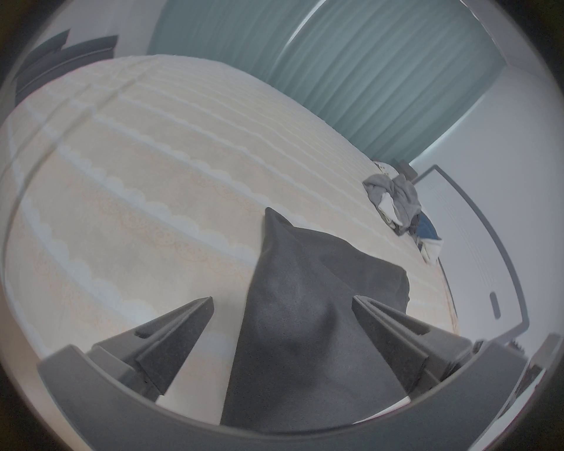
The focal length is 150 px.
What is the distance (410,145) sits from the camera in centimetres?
120.1

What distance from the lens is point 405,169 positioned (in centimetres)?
127.2

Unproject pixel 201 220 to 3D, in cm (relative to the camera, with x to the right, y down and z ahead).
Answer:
(-7.2, -0.4, 12.7)

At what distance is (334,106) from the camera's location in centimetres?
112.8

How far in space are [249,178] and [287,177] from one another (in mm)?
74

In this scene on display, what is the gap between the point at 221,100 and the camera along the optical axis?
0.959ft

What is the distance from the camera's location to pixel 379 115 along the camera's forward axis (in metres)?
1.080

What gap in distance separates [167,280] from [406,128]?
1938 mm

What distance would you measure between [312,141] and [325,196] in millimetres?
273

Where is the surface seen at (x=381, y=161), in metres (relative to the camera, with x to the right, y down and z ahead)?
(1.126, -0.719, 1.437)

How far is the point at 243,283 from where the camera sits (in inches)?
4.66

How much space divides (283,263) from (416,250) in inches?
26.74

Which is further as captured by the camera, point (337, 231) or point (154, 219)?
point (337, 231)

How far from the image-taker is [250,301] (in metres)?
0.110

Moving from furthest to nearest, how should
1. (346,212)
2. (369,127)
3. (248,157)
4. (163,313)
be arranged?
(369,127) → (346,212) → (248,157) → (163,313)

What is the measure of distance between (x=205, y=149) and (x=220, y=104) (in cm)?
20.4

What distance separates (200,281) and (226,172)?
0.130 meters

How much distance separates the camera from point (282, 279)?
0.118m

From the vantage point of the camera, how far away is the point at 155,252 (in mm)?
93

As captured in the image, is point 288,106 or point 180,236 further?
point 288,106

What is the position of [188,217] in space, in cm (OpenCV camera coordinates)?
(-8.2, -0.8, 12.2)

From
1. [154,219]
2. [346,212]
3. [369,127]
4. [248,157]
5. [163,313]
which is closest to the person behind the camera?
[163,313]
